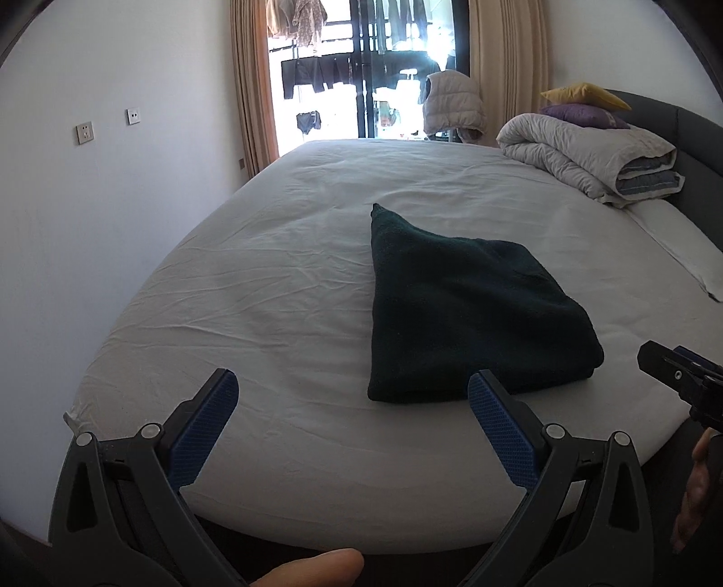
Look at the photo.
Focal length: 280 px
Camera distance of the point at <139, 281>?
approximately 42 inches
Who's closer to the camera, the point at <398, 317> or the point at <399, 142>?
the point at <398, 317>
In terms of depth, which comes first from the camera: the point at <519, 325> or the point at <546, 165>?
the point at <519, 325>
